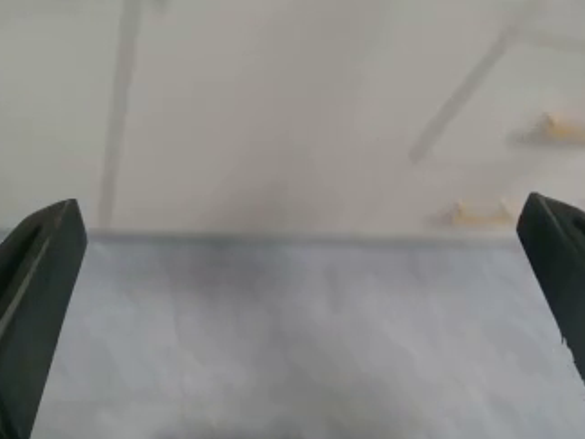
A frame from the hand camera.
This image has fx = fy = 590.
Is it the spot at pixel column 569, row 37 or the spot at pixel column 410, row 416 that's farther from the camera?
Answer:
The spot at pixel column 410, row 416.
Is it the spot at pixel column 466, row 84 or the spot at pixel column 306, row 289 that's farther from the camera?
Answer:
The spot at pixel column 306, row 289.
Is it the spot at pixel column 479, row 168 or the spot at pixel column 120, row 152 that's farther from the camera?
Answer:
The spot at pixel column 479, row 168.
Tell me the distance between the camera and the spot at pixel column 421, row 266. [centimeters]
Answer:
116.1 centimetres.
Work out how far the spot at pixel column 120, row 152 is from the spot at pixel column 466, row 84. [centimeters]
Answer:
42.7 centimetres.
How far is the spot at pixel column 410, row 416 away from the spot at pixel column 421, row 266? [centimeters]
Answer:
30.3 centimetres.
